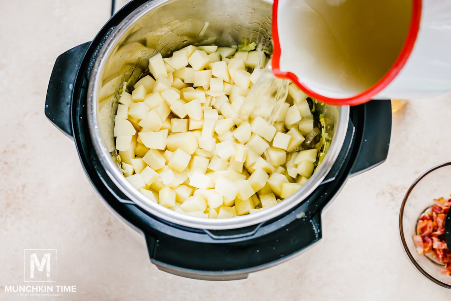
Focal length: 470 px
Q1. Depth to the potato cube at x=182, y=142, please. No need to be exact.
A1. Its depth is about 41 centimetres.

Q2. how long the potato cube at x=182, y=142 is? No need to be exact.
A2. It measures roughly 3 centimetres.

